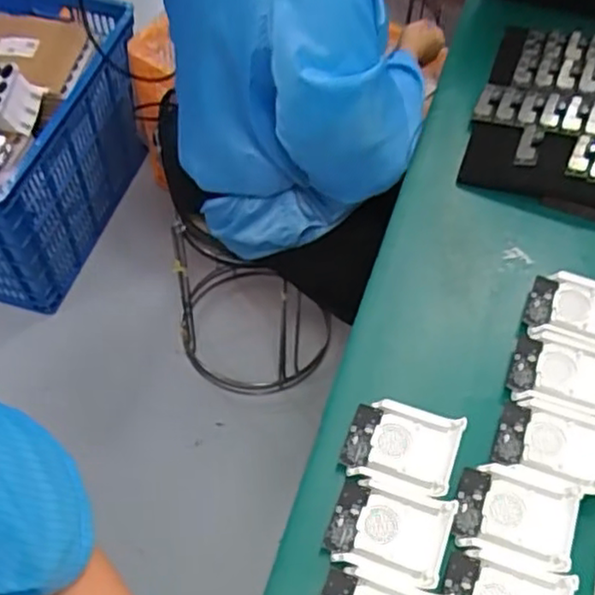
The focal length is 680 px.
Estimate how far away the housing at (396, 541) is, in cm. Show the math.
Endpoints: (330, 520), (447, 548)
Physical size ≈ 11.7 cm
Apparent size = √((447 − 330)² + (548 − 520)²) = 120 px
Depth = focal length × physical size / apparent size = 680 × 11.7 / 120 = 66.3 cm
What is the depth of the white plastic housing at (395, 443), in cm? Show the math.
Endpoints: (348, 429), (455, 459)
Physical size ≈ 11.5 cm
Apparent size = √((455 − 348)² + (459 − 429)²) = 111 px
Depth = focal length × physical size / apparent size = 680 × 11.5 / 111 = 70.5 cm
